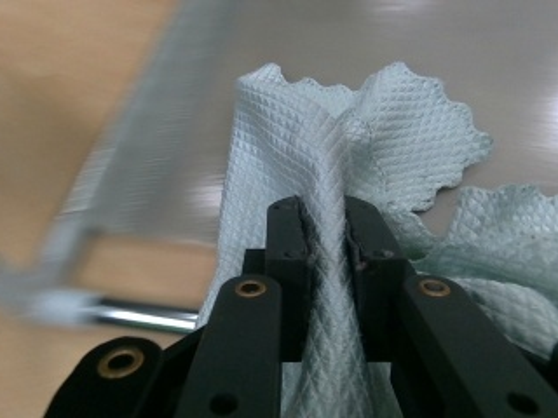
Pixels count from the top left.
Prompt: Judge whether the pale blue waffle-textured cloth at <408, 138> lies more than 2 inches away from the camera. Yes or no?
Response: yes

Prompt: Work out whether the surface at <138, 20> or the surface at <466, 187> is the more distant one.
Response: surface at <138, 20>

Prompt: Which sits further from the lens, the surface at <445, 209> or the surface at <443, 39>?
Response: surface at <443, 39>

